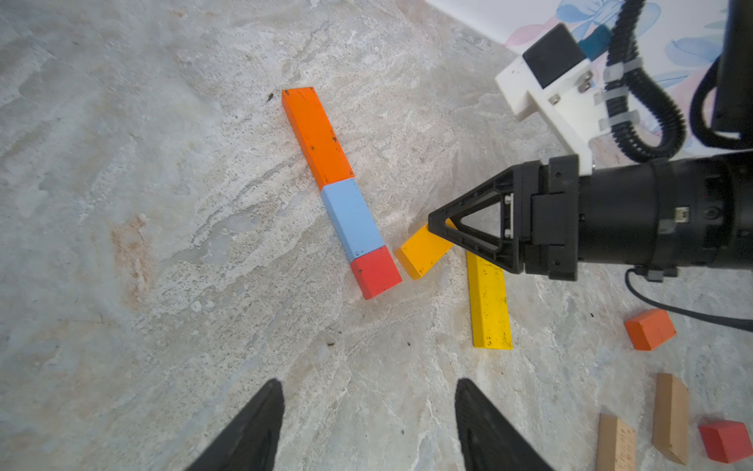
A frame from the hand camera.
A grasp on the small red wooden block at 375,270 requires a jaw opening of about 3.2 centimeters.
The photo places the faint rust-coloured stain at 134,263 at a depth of 16.4 centimeters.
